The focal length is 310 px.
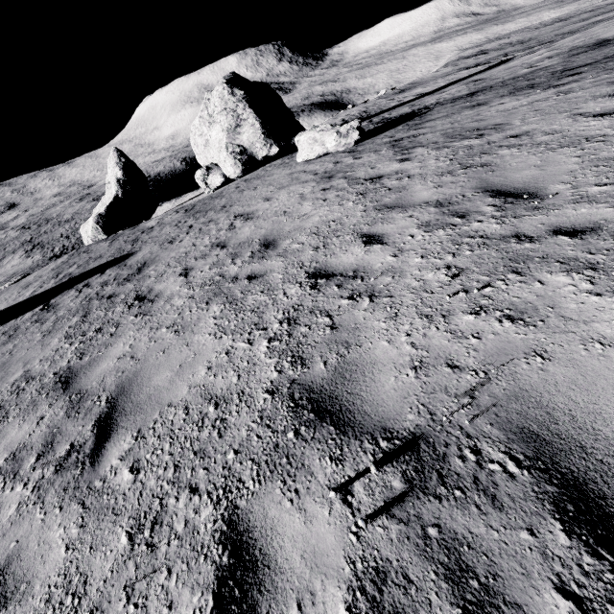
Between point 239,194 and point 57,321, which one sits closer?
point 57,321

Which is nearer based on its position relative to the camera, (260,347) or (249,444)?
(249,444)

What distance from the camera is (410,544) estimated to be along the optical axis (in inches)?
64.1

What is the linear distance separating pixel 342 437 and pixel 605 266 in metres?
2.67

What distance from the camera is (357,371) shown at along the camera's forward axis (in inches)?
106

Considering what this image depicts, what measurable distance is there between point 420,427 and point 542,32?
76.3 m

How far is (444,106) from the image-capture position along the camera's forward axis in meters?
12.9

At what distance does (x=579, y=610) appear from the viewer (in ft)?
4.17

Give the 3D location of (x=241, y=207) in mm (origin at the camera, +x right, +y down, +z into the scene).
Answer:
(-2144, -3239, 10016)

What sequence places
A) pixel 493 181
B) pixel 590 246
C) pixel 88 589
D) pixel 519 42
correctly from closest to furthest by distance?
1. pixel 88 589
2. pixel 590 246
3. pixel 493 181
4. pixel 519 42

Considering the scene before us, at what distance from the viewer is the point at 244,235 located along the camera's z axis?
24.0 ft

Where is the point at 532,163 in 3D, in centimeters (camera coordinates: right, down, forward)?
(350, -222, 476)

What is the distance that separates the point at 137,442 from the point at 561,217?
5.02 m

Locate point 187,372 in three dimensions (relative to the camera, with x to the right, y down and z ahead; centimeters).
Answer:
(-139, 77, 358)

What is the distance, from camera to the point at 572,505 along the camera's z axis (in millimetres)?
1535

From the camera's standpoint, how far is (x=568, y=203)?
356 cm

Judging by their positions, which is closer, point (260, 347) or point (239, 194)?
point (260, 347)

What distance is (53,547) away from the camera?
236 cm

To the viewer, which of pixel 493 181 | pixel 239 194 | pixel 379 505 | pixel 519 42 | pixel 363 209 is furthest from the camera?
pixel 519 42

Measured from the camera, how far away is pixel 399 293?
3352 millimetres

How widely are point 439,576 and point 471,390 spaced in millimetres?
1124

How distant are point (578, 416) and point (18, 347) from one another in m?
8.89

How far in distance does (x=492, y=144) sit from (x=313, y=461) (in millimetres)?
6928
